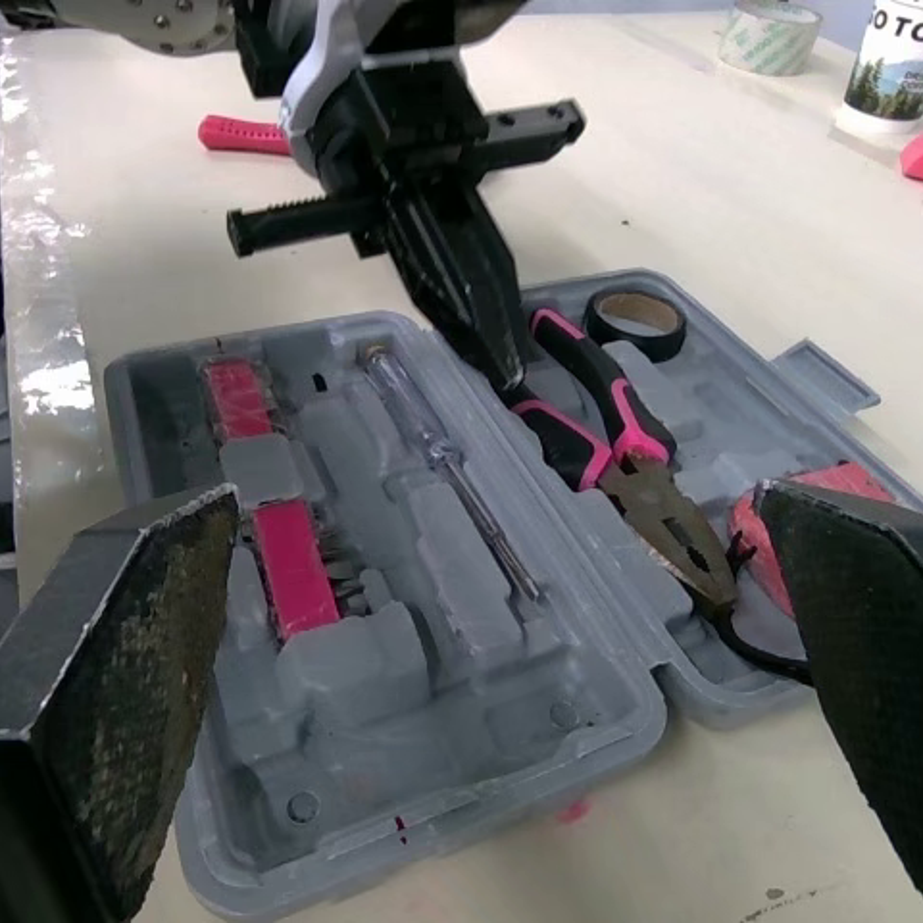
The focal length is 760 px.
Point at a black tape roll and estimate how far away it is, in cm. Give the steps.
Location: (637, 314)
Endpoints: (588, 307), (685, 338)
Size in pixels = √((685 − 588)² + (338 − 307)²) = 102 px
Physical size ≈ 4.1 cm
Depth = focal length × physical size ÷ size in pixels = 760 × 4.1 ÷ 102 = 30.5 cm
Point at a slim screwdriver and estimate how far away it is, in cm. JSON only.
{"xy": [447, 464], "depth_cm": 25.5}
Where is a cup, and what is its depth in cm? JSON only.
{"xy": [918, 58], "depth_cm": 51.6}
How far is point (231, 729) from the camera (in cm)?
19.0
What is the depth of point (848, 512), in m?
0.081
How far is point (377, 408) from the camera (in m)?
0.278
